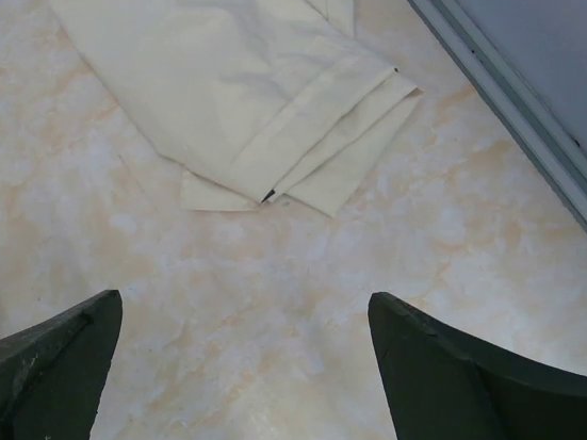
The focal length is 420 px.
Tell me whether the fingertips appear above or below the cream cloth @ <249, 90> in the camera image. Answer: Below.
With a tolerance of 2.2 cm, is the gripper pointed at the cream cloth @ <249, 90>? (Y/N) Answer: N.
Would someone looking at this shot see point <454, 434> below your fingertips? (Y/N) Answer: Y.
